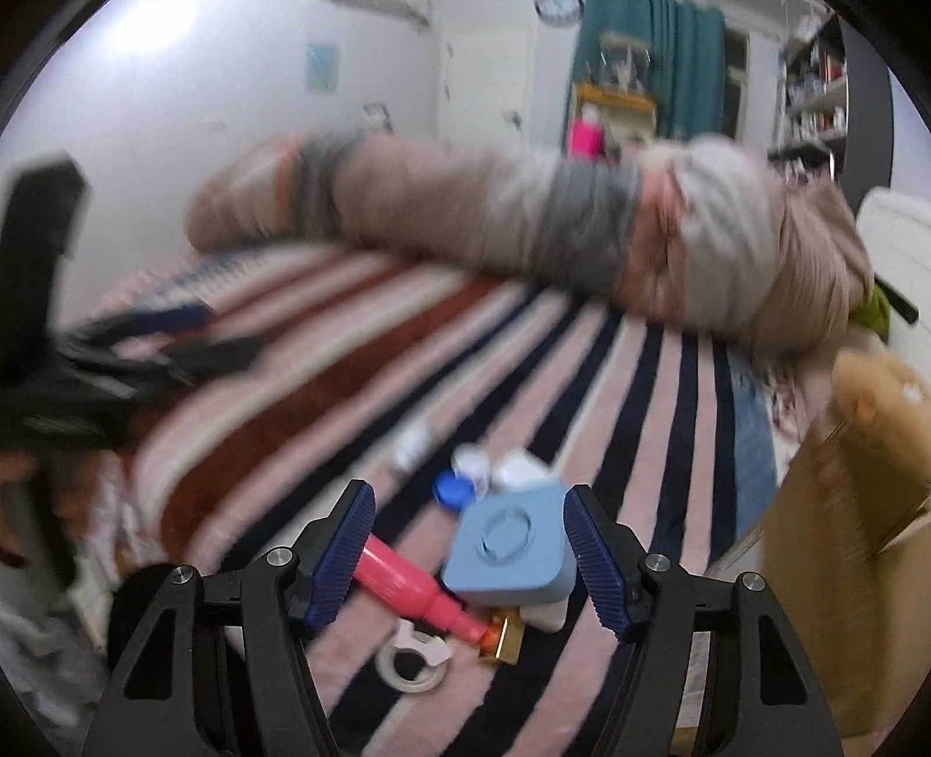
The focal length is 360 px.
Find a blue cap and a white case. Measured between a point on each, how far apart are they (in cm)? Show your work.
Blue cap: at (452, 489), depth: about 27.0 cm
White case: at (517, 469), depth: about 28.9 cm
Offset across the image: about 5.4 cm
Depth offset = 28.9 - 27.0 = 1.9 cm
Total distance = sqrt(offset across the image^2 + depth offset^2) = sqrt(5.4^2 + 1.9^2) = 5.7 cm
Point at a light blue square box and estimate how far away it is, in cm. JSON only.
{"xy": [512, 548], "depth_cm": 20.4}
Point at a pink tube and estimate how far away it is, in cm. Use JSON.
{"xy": [407, 586], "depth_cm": 19.7}
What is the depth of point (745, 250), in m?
0.365
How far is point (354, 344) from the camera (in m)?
0.427
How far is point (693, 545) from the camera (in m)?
0.245
